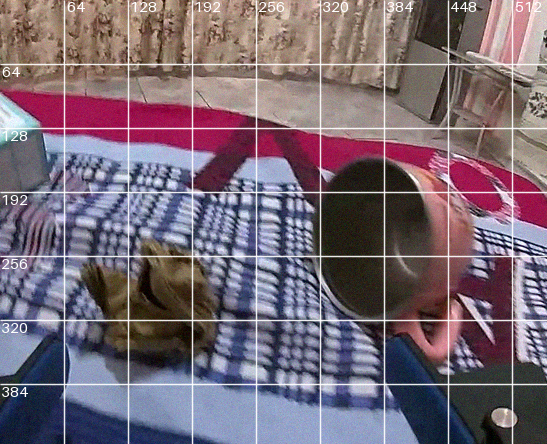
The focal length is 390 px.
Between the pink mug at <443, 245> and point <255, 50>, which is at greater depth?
Point <255, 50>
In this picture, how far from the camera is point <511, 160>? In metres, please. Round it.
~1.8 m
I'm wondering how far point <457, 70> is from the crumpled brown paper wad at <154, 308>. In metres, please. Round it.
~2.6 m
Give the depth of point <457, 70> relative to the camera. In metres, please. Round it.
~2.2 m
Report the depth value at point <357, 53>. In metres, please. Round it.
~2.5 m
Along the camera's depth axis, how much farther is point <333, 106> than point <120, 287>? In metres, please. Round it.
~2.0 m
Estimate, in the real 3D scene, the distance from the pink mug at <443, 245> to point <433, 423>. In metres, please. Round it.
~0.1 m
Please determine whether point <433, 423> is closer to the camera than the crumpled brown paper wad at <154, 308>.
Yes
